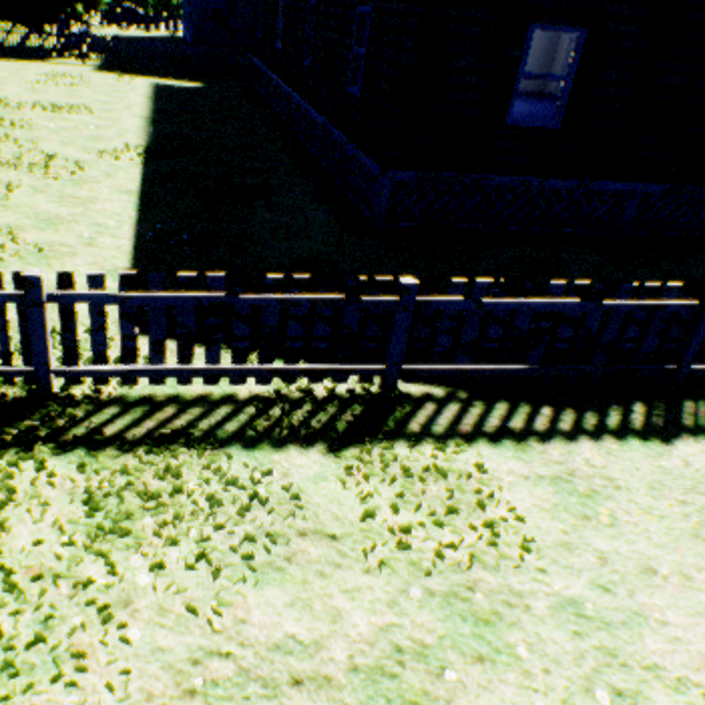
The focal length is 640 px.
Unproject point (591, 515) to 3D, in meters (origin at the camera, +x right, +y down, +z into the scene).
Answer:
(2.00, 1.40, 5.83)

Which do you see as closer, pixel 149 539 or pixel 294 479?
pixel 149 539

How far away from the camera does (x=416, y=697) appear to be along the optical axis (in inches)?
158

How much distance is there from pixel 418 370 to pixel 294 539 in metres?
2.69

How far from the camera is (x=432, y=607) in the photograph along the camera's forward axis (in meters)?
4.64

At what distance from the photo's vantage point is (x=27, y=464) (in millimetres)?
5156

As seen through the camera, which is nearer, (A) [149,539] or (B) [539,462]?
(A) [149,539]

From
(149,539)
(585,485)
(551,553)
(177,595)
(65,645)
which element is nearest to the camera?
(65,645)

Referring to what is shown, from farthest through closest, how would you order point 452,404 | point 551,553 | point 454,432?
point 452,404 > point 454,432 > point 551,553

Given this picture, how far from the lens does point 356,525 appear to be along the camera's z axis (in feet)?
17.1

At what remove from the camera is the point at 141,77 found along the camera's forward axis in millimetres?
26181

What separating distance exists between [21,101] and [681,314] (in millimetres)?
18579

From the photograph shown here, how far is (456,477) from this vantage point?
236 inches

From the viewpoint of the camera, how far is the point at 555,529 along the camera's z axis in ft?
18.3

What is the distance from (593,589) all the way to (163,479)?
11.3 feet

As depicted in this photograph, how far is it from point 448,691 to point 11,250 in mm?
8283

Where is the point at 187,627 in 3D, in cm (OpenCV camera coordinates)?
(-110, 181, 412)

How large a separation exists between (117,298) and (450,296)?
3.32m

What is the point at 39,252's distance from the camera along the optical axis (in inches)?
354

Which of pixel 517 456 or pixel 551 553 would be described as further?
pixel 517 456

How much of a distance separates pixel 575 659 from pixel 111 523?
11.2ft

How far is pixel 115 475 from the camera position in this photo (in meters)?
5.24

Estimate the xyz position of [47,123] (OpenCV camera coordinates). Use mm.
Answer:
(-8342, -6233, 16538)
